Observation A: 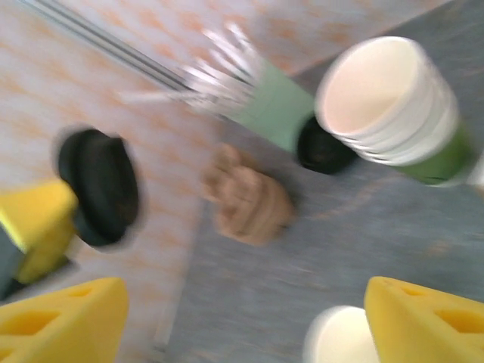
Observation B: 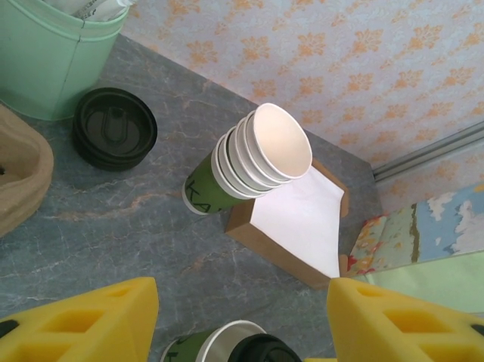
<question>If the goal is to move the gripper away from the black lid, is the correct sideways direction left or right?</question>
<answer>right</answer>
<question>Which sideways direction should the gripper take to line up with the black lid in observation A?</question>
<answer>right</answer>
